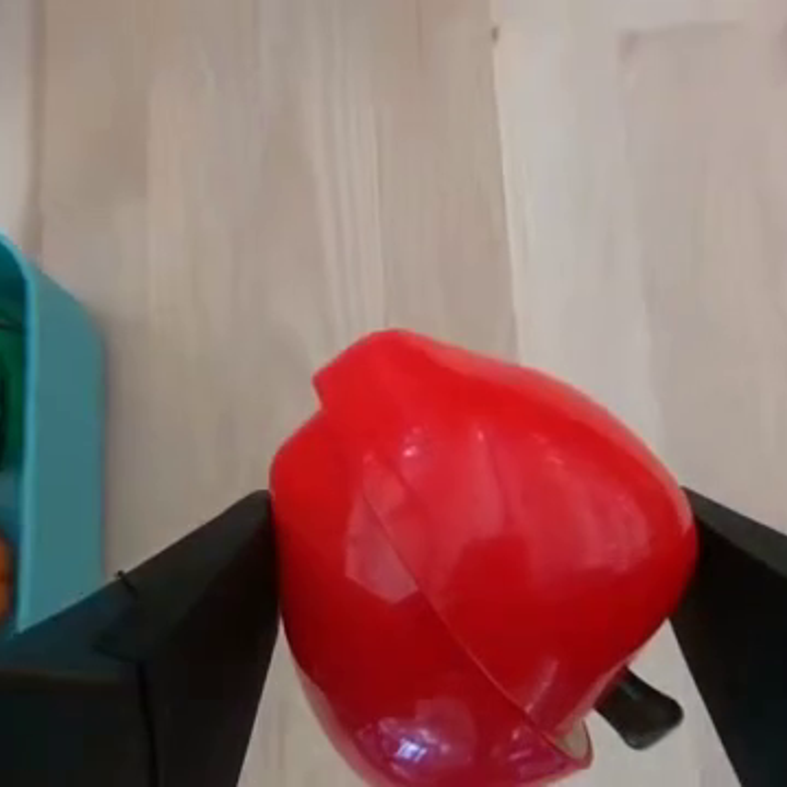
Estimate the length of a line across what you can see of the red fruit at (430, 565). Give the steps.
Physical size ≈ 4.6 cm
Edge pixels: (271, 490), (629, 660)
Size in the image = √((629 - 271)² + (660 - 490)²) = 396 px
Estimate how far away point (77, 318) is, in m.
0.250
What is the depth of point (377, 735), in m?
0.081
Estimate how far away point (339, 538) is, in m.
0.080
